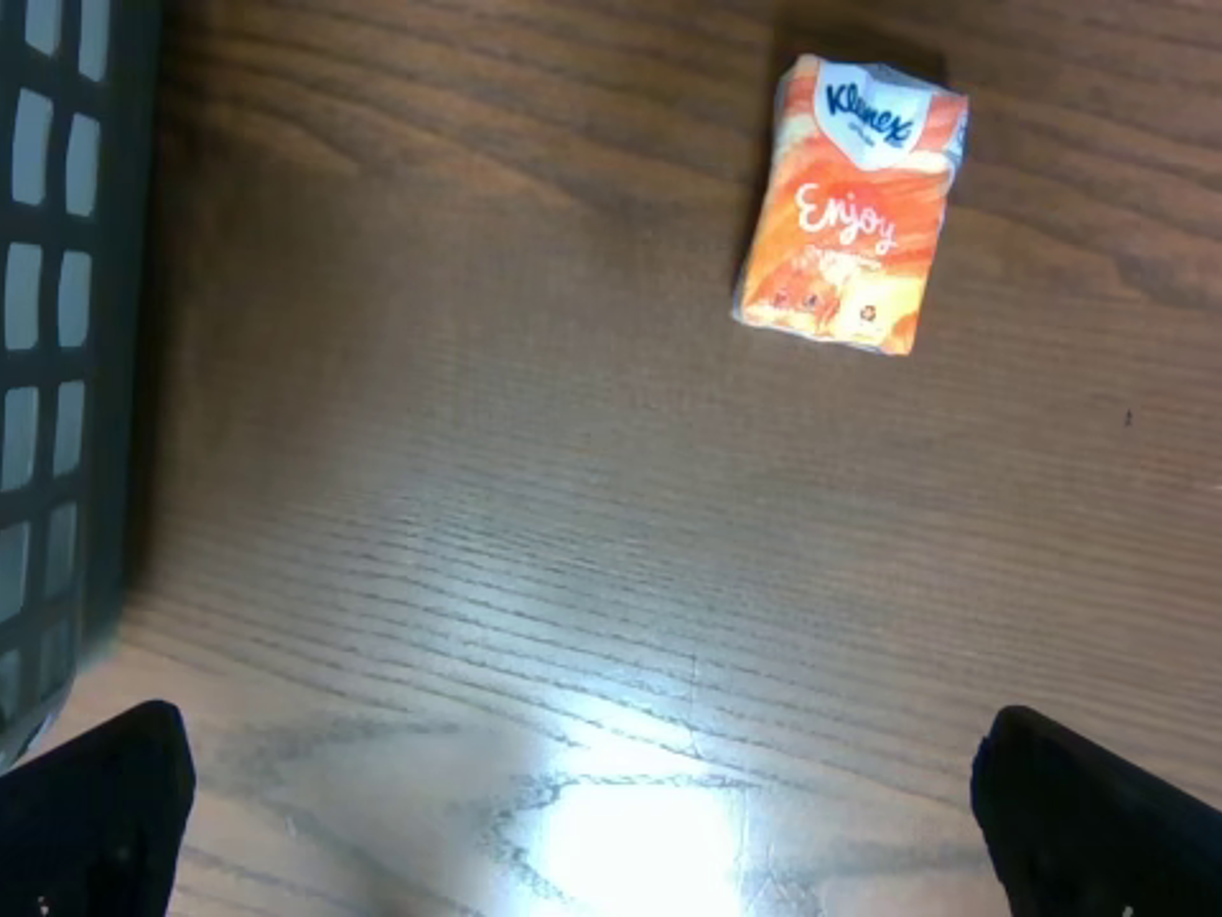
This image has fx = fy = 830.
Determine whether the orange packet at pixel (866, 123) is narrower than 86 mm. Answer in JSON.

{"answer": true}

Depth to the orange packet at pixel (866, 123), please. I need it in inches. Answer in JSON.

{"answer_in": 8.9}

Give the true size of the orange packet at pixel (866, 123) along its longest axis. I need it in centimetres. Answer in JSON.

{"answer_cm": 7.6}

